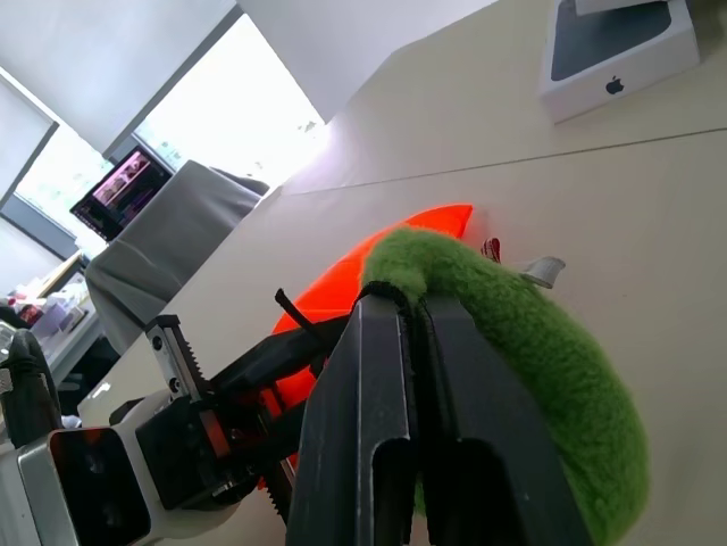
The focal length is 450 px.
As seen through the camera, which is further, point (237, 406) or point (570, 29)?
point (570, 29)

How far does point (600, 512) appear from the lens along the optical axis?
8.3 cm

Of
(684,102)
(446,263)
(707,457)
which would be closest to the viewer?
(446,263)

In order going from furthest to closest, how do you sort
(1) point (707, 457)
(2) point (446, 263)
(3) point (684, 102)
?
(3) point (684, 102) → (1) point (707, 457) → (2) point (446, 263)

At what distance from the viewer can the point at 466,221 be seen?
0.968 ft

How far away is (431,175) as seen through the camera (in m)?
0.41

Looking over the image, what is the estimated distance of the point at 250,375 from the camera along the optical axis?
0.588 feet

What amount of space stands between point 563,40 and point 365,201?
0.23 metres

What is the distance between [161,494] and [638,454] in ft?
0.55

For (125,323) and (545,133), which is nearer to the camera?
(545,133)

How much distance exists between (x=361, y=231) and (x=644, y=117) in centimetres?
23.9

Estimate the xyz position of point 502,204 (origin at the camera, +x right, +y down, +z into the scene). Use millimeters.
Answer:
(99, -46, 313)

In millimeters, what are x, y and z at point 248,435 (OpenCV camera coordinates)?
(-47, 69, 185)

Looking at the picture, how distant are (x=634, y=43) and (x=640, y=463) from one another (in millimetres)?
303

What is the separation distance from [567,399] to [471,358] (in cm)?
3.5

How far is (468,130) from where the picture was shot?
1.390 feet

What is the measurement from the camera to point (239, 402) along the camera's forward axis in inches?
7.32

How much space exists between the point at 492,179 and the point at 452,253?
0.27 metres

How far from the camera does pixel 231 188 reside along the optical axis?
1.15 meters

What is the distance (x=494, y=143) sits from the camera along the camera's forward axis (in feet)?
1.23

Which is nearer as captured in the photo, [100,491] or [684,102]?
[100,491]

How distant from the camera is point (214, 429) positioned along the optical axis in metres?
0.17

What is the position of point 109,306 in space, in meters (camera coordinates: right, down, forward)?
(-0.577, 0.085, 1.018)
